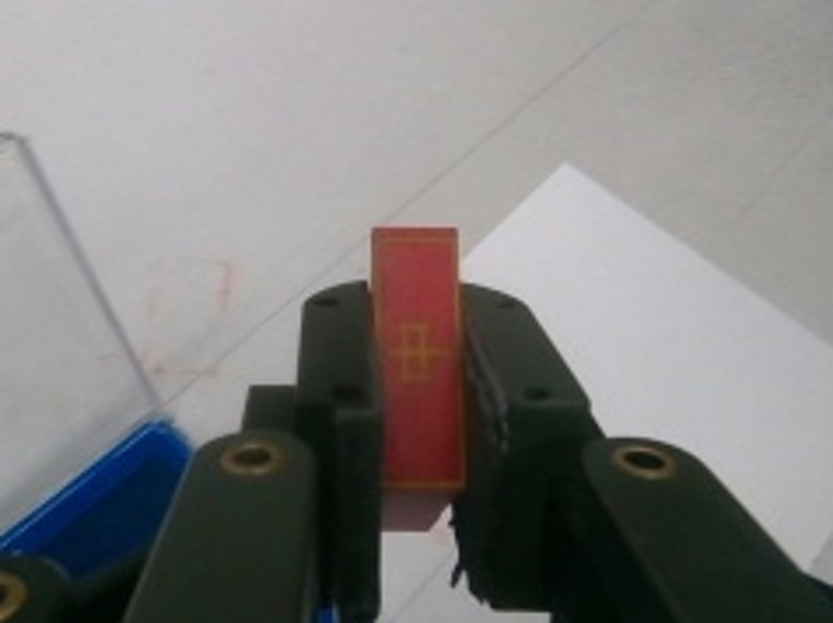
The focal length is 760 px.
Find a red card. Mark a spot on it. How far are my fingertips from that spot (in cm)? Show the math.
Where the fingertips would meet: at (387, 387), depth: about 10.8 cm
Red card: at (418, 358), depth: about 10.5 cm
Forward = object depth - fingertip depth = 10.5 - 10.8 = -0.3 cm
Right of the fingertips: about 0.4 cm
Down from the fingertips: about -0.4 cm
Total distance = sqrt(forward^2 + right^2 + down^2) = sqrt((-0.3)^2 + 0.4^2 + (-0.4)^2) = 0.6 cm
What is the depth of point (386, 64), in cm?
30.2
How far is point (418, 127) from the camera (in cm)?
28.9
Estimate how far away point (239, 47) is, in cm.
29.7
